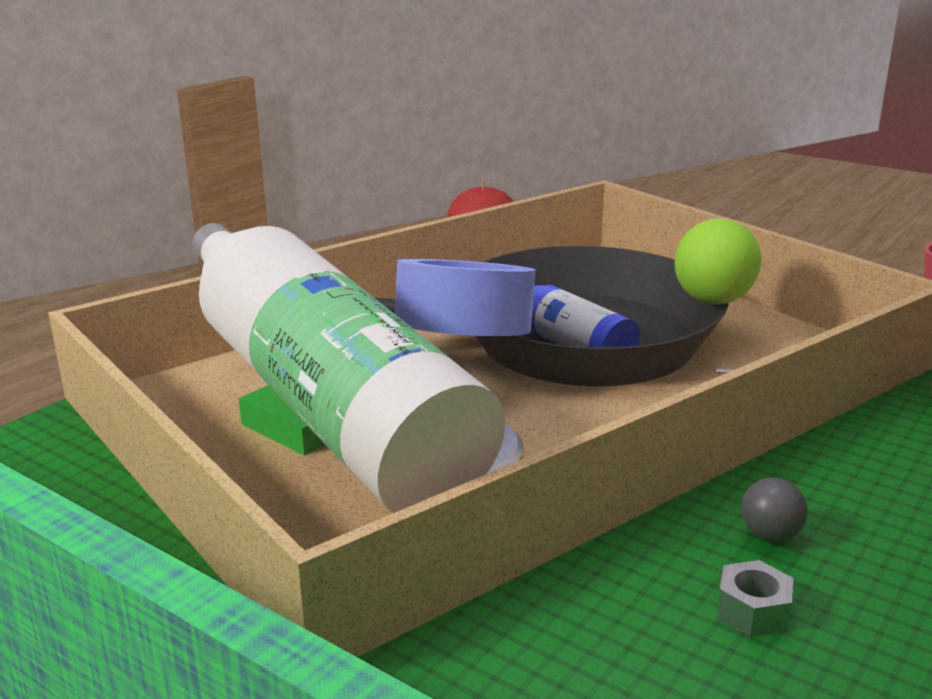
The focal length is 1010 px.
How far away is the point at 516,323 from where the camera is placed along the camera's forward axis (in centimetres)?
75.5

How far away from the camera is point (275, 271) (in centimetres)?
65.4

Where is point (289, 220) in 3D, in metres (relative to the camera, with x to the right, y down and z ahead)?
(-0.691, -0.505, 3.959)

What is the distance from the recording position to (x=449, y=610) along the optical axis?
577 mm

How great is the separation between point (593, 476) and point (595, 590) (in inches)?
2.71

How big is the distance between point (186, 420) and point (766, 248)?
1.800 ft

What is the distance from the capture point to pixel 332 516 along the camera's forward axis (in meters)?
0.657

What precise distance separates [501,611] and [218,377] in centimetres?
37.0

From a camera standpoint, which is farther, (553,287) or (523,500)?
(553,287)

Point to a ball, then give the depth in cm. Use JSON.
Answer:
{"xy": [774, 510], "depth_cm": 61.3}

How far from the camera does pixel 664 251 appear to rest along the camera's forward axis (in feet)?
3.469

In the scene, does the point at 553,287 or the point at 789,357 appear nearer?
the point at 789,357

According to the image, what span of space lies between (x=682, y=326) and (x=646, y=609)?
0.393m

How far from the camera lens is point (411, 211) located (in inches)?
166.99

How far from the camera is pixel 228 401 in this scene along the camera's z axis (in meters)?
0.803

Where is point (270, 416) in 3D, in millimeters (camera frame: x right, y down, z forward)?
(-143, 49, 738)

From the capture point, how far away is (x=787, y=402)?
729mm

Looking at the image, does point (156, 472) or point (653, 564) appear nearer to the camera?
point (653, 564)
